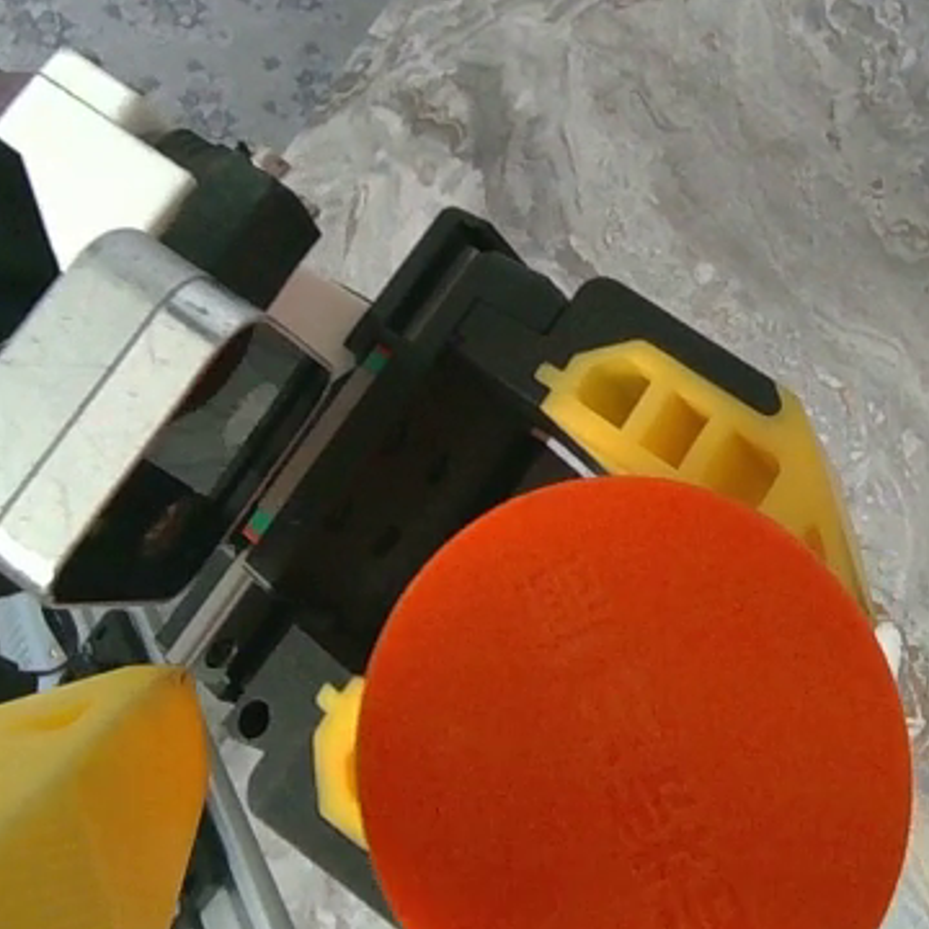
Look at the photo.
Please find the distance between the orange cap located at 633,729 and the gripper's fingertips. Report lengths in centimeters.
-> 1.0 centimetres
